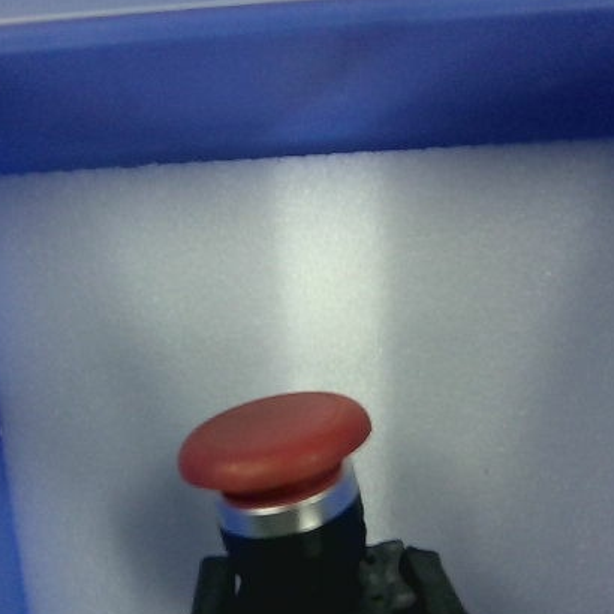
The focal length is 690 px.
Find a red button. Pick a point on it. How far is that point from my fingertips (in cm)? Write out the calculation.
Where the fingertips would meet: pixel (319, 601), depth ~ 16.0 cm
Red button: pixel (274, 450), depth ~ 13.9 cm
Ahead = object depth - fingertip depth = 13.9 - 16.0 = -2.1 cm
Right of the fingertips ~ -1.0 cm
Down from the fingertips ~ -3.8 cm
Distance = sqrt(ahead**2 + right**2 + down**2) = sqrt((-2.1)**2 + (-1.0)**2 + (-3.8)**2) = 4.5 cm
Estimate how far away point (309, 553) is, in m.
0.14
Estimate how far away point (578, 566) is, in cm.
18.3
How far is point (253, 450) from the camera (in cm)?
14.0
